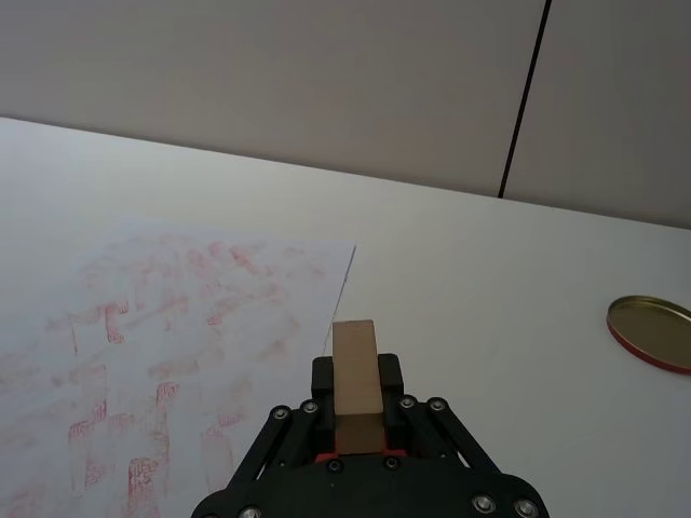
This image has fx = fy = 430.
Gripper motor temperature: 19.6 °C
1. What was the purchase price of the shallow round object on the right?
The purchase price cannot be determined from the photo.
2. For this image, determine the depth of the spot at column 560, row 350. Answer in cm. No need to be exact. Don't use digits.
twenty-seven centimetres
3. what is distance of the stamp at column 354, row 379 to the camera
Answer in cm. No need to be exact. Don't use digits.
sixteen centimetres
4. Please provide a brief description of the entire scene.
A black gripper holds a light brown rectangular block above a white surface. On the left lies a white sheet covered with faint red marks, and on the right is a shallow round object with a gold-coloured interior and a red rim. A plain, pale wall or panel with a dark vertical line stands in the background.
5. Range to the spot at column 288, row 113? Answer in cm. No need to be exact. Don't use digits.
forty-six centimetres
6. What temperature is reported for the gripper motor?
The reported gripper motor temperature is 19.6 °C.
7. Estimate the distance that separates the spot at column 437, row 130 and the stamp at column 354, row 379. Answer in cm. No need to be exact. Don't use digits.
thirty-two centimetres
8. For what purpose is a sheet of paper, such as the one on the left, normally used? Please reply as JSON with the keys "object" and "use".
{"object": "sheet of paper", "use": "writing, drawing or printing"}
